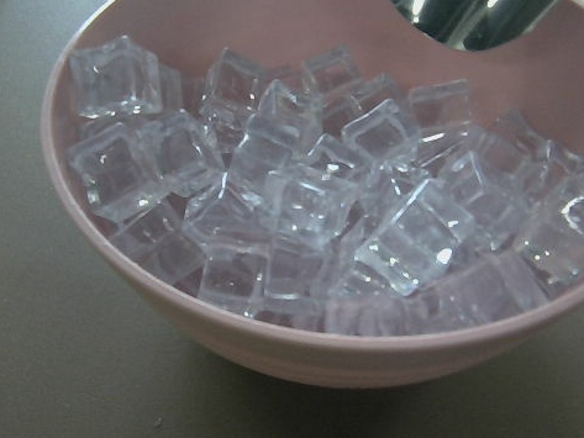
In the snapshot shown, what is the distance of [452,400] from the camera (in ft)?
0.73

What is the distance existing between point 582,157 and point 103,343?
199 millimetres

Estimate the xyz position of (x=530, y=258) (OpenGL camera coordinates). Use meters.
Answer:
(0.066, -0.011, -0.161)

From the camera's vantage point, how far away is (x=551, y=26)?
227 millimetres

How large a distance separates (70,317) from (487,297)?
0.17 metres

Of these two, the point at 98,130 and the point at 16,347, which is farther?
the point at 16,347

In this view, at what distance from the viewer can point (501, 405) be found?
221 millimetres

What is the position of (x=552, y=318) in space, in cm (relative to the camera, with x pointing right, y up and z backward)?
(6.0, -2.3, -13.2)

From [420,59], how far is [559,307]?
0.16 m

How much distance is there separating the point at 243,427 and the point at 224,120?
0.386 feet

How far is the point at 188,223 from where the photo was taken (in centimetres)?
17.0

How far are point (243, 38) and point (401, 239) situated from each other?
0.450 feet

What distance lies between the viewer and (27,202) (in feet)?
0.93

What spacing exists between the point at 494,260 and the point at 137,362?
0.479ft

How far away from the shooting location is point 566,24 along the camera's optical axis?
0.22 m

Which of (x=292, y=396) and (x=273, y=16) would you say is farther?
(x=273, y=16)

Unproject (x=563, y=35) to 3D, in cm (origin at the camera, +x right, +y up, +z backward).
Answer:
(10.4, 7.1, -22.3)

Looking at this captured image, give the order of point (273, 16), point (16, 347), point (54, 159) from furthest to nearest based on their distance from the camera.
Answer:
1. point (273, 16)
2. point (16, 347)
3. point (54, 159)

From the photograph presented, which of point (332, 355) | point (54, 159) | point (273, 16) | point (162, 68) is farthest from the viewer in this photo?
point (273, 16)

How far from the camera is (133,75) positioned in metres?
0.19

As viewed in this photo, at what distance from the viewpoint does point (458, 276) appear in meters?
0.15

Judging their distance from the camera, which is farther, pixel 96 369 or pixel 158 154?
pixel 96 369

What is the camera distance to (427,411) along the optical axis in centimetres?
21.9
